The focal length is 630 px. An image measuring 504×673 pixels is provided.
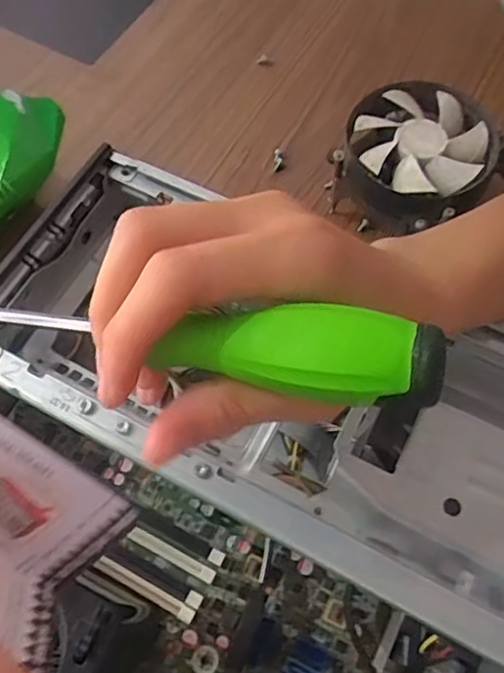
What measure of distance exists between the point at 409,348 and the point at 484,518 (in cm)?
15.3

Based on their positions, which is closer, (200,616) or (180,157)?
(200,616)

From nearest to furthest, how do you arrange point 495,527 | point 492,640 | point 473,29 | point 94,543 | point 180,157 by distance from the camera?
point 94,543
point 492,640
point 495,527
point 180,157
point 473,29

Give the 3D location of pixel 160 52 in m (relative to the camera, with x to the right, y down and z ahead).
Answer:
(-0.078, -0.240, 0.522)

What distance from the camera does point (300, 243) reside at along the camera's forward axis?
189 mm

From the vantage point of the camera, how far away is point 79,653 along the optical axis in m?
0.263

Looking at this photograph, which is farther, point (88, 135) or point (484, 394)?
point (88, 135)

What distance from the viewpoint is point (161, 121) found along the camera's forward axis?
0.481 m

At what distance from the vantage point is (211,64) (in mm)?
510

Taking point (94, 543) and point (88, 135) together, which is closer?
point (94, 543)

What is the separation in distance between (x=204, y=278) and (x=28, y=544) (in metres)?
0.097

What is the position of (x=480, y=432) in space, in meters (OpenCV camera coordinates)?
(0.110, 0.046, 0.300)

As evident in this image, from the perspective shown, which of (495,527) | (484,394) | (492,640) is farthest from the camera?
(484,394)

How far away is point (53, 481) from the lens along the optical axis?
190mm

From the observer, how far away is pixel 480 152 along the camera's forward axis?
384 millimetres

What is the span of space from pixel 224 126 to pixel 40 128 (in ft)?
0.456

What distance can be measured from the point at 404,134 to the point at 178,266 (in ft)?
0.876

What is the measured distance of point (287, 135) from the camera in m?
0.478

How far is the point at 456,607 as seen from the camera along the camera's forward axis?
254 millimetres

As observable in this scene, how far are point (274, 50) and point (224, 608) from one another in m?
0.415

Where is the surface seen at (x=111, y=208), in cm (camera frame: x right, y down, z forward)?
(-7.8, -7.1, 34.8)

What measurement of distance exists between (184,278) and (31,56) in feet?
1.392

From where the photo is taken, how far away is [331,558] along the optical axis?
26.2 cm
